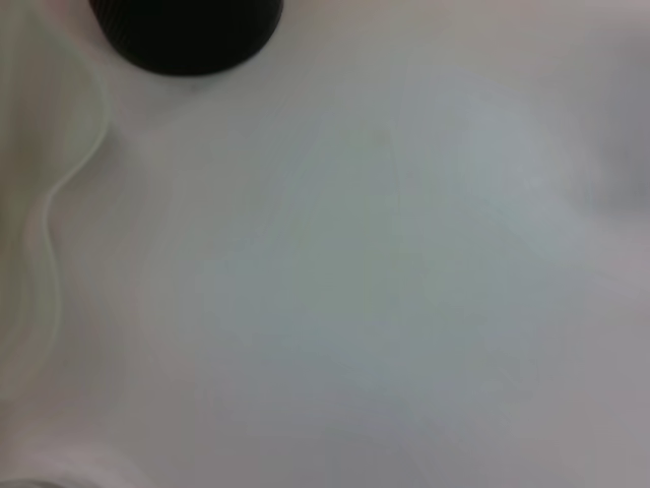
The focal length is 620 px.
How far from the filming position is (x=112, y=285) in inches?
8.89

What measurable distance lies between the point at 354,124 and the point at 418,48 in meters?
0.045

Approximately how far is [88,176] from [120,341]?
0.066 meters

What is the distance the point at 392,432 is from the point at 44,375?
121mm

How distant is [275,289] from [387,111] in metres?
0.086

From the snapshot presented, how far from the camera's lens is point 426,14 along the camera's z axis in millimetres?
266

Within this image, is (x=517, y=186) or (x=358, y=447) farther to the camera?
(x=517, y=186)

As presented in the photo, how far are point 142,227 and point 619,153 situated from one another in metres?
0.188

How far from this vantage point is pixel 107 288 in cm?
22.5

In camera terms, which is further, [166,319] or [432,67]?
[432,67]

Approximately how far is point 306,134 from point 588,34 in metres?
0.129

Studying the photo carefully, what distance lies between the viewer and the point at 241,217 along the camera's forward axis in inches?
9.26

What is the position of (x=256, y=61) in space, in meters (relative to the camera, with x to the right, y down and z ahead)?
(-0.025, -0.076, 0.256)

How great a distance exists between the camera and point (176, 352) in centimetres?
21.9

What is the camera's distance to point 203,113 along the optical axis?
0.248 meters

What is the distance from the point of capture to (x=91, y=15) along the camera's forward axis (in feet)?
0.854

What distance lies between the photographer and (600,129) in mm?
251

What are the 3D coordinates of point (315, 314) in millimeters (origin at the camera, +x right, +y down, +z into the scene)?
(-1, 25, 224)

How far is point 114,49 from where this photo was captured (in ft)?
0.837

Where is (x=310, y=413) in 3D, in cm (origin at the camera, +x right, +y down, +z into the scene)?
(-0.3, 5.7, 21.4)
